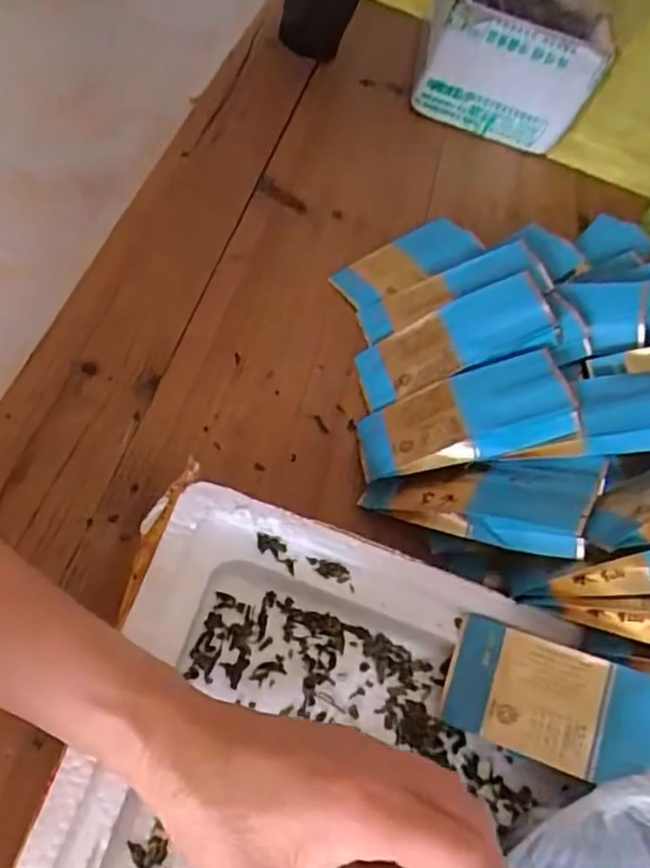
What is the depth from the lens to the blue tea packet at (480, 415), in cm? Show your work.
Edges: (359, 453), (572, 389)
Actual size across the view: about 14.2 cm
Apparent size = sqrt((572 - 359)^2 + (453 - 389)^2) = 222 px
Focal length: about 680 px
Depth = focal length * actual size / apparent size = 680 * 14.2 / 222 = 43.5 cm
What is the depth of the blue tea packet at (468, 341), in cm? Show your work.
Edges: (357, 376), (548, 303)
Actual size across the view: about 14.0 cm
Apparent size = sqrt((548 - 357)^2 + (376 - 303)^2) = 204 px
Depth = focal length * actual size / apparent size = 680 * 14.0 / 204 = 46.7 cm
